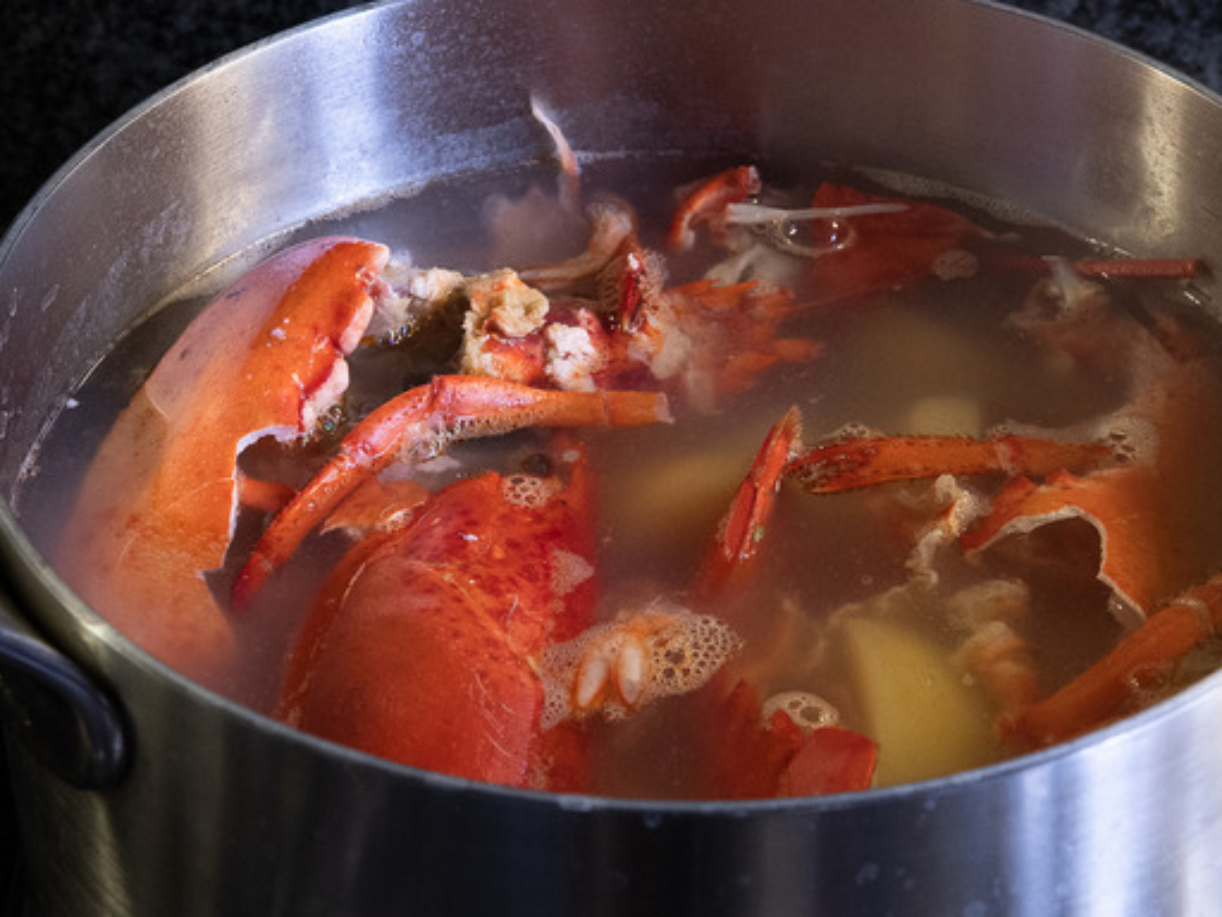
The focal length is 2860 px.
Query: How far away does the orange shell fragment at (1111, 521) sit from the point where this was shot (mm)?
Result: The orange shell fragment at (1111, 521) has a depth from the camera of 559 mm.
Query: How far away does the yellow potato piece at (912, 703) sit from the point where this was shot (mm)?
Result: The yellow potato piece at (912, 703) has a depth from the camera of 526 mm.
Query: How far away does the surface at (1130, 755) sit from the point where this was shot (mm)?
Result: The surface at (1130, 755) has a depth from the camera of 434 mm.
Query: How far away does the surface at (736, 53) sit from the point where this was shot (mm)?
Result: The surface at (736, 53) has a depth from the camera of 649 mm.
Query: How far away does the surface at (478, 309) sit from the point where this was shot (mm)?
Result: The surface at (478, 309) has a depth from the camera of 605 mm.
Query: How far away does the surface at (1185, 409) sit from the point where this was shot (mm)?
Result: The surface at (1185, 409) has a depth from the camera of 591 mm.
